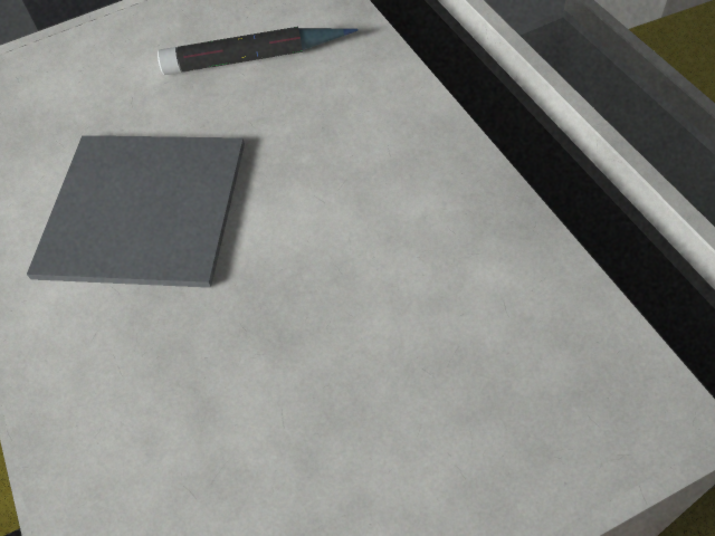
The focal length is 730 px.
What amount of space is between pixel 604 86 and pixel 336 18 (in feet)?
1.09

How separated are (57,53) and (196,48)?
0.354 feet

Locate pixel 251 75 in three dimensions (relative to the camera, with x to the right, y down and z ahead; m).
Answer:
(-0.068, -0.124, 0.469)

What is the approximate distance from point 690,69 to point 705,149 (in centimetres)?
24.3

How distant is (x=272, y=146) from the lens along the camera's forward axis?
0.43m

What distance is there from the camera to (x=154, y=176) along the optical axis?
1.376ft

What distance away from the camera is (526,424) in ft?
1.08

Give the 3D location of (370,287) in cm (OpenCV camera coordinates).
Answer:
(0.6, 1.0, 37.5)

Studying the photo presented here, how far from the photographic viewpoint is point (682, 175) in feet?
2.18

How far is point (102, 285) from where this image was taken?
0.39 metres

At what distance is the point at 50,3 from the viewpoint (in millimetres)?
1964

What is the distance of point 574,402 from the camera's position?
33.4 centimetres

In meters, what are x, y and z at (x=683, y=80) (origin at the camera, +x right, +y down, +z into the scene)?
(0.278, -0.160, 0.635)

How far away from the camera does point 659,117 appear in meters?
0.66

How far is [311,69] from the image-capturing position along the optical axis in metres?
0.47
